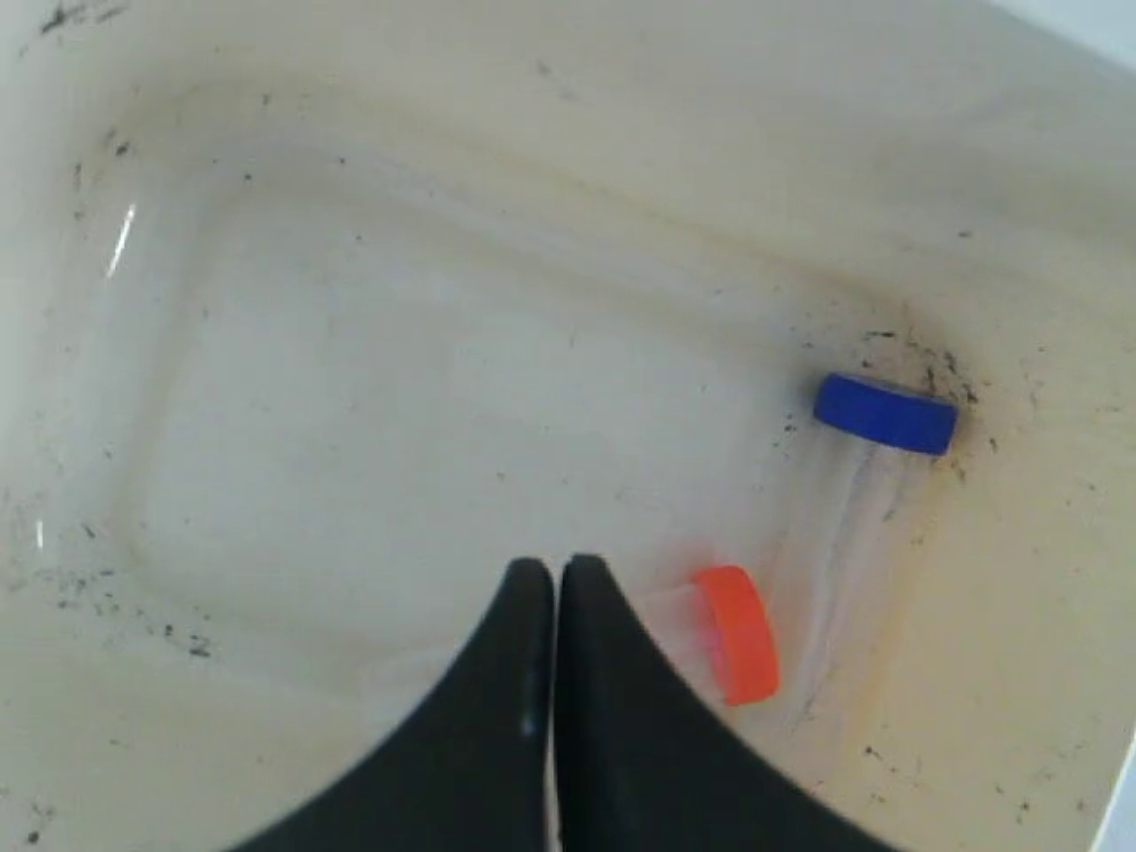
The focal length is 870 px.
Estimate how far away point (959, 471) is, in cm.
24.5
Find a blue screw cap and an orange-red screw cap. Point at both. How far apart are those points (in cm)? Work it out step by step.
Blue screw cap: pixel (884, 414), depth ≈ 23.7 cm
Orange-red screw cap: pixel (728, 634), depth ≈ 24.3 cm
Difference in the image plane ≈ 7.4 cm
Depth difference = 24.3 - 23.7 = 0.6 cm
Distance = √(difference in the image plane² + depth difference²) = √(7.4² + 0.6²) = 7.4 cm
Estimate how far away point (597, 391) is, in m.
0.24
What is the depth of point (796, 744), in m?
0.25
